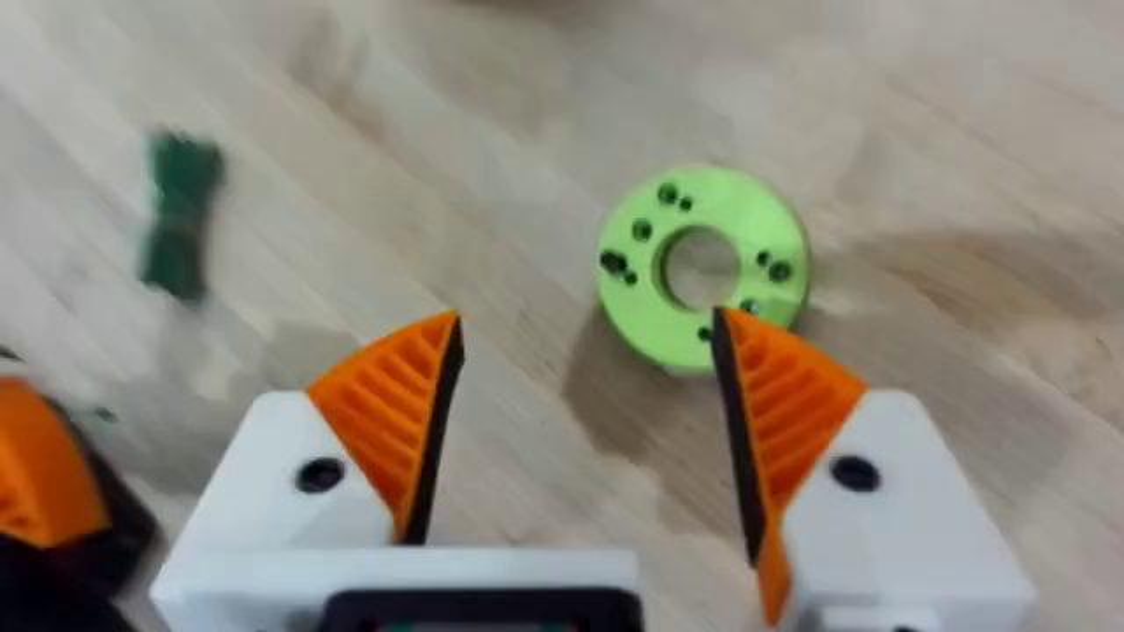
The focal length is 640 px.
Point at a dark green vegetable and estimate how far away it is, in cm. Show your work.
Location: (181, 230)
Endpoints: (175, 296), (188, 135)
Size in pixels = sqrt((188 - 175)^2 + (296 - 135)^2) = 162 px
Real size ≈ 9.7 cm
Distance = focal length * real size / size in pixels = 640 * 9.7 / 162 = 38.3 cm
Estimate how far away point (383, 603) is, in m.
0.104
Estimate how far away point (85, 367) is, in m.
0.430
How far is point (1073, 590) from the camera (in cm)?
24.9
